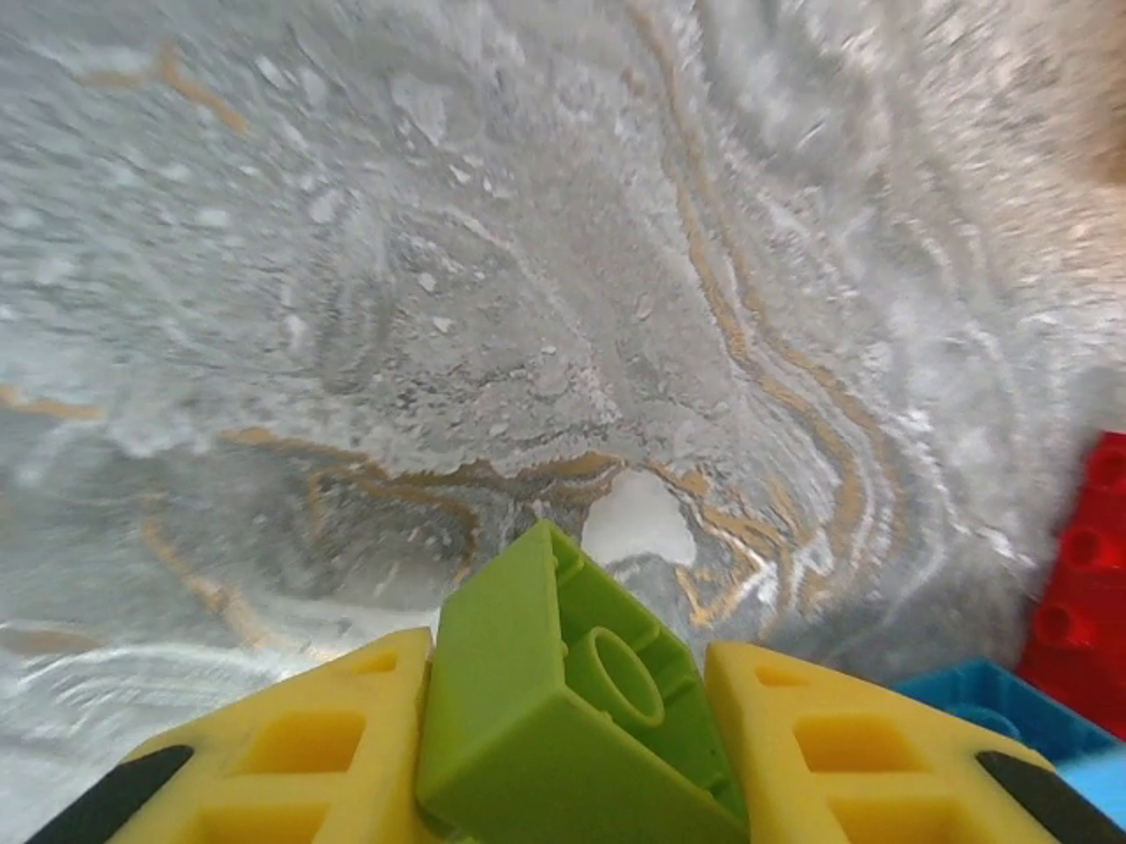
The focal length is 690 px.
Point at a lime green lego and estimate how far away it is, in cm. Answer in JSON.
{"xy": [572, 734], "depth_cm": 6.7}
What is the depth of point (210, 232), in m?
0.100
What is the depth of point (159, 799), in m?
0.056
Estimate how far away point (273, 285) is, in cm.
10.3
